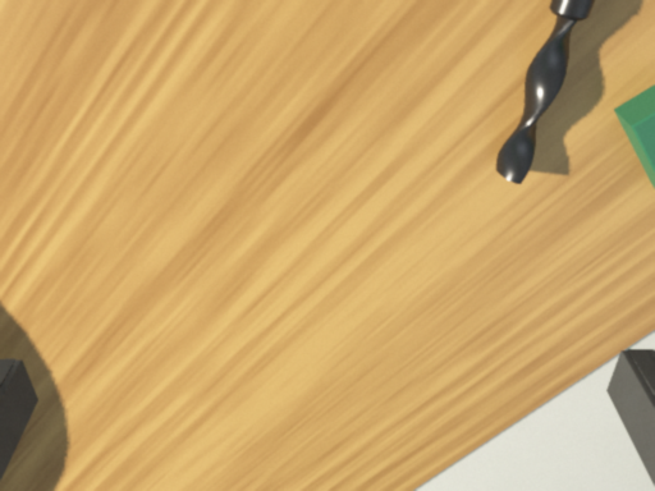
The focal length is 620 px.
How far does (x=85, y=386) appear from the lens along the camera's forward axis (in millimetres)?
263

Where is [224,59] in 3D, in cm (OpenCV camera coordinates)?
(-3.1, -5.6, 18.6)

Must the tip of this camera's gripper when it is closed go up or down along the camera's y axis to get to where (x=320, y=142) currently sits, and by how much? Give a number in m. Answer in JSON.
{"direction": "up", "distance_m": 0.055}

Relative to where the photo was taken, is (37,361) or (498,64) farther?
(37,361)

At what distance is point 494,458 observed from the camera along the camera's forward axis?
11.82 inches

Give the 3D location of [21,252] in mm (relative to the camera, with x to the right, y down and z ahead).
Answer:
(-110, 3, 223)

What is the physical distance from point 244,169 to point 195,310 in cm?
6.5

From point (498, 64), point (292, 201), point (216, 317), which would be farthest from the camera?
point (216, 317)

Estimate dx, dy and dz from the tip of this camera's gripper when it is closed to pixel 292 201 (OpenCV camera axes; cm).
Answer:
(-1.1, -3.7, 10.9)

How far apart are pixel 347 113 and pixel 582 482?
234 mm

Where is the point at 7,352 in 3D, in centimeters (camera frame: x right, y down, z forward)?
(-12.9, 4.3, 25.1)

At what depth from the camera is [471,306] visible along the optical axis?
0.796 feet

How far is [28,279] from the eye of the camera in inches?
9.07

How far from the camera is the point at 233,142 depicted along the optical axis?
0.201m

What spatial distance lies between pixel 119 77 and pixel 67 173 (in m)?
0.040

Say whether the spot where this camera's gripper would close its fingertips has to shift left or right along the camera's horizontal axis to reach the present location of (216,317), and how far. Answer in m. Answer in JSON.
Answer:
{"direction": "left", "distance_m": 0.043}

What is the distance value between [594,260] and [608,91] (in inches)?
2.61

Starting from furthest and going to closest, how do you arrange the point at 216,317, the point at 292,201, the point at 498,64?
the point at 216,317 > the point at 292,201 > the point at 498,64

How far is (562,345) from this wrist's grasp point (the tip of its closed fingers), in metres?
0.181

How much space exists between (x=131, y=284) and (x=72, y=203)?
0.038 m

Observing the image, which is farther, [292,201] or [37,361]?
[37,361]

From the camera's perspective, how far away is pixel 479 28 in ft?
0.599

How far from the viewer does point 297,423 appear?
0.280 m

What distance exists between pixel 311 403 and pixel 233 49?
156 mm

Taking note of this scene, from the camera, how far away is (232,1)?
6.95 inches

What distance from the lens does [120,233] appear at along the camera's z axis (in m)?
0.220
